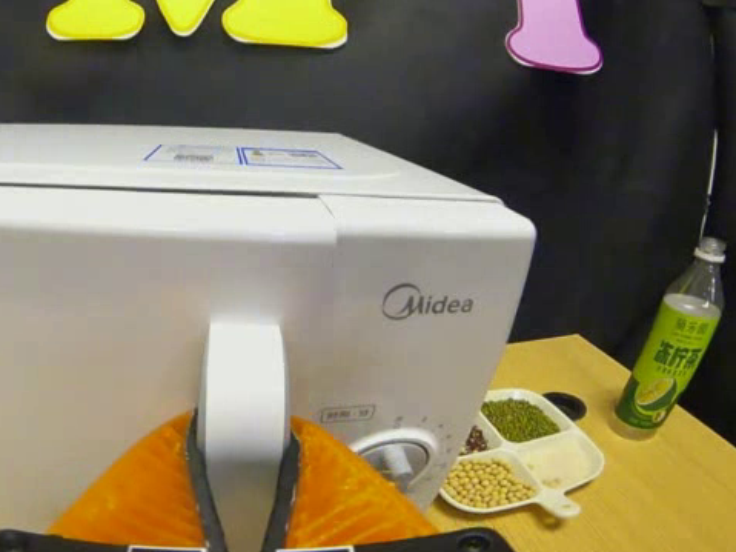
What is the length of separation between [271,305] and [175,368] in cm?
3.6

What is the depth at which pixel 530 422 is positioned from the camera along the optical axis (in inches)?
15.28

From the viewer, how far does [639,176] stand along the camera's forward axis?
0.643 meters

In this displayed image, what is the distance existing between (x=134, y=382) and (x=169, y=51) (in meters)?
0.446

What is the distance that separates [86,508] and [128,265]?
0.232ft

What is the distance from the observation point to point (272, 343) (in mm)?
129

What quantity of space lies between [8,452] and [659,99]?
840 millimetres

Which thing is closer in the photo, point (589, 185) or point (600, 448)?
point (600, 448)

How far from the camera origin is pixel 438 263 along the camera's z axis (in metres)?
0.143

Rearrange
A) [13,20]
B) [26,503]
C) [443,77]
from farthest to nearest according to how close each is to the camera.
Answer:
[443,77], [13,20], [26,503]

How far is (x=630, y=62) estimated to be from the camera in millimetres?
590

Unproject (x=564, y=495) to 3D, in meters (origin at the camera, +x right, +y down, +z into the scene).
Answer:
(0.147, 0.177, 0.297)

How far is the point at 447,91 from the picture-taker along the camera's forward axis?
1.732 ft

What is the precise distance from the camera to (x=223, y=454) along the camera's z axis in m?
0.111

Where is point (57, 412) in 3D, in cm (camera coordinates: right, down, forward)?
(-9.4, 5.3, 12.8)

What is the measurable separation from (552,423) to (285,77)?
46.4 centimetres

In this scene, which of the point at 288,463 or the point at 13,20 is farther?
the point at 13,20

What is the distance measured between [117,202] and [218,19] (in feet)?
1.441

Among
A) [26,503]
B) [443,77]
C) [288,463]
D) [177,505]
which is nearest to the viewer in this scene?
[177,505]

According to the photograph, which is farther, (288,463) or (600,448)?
(600,448)

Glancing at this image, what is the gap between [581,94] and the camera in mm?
582

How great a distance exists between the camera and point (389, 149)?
531 mm

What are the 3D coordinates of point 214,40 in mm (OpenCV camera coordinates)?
(-153, -281, 442)
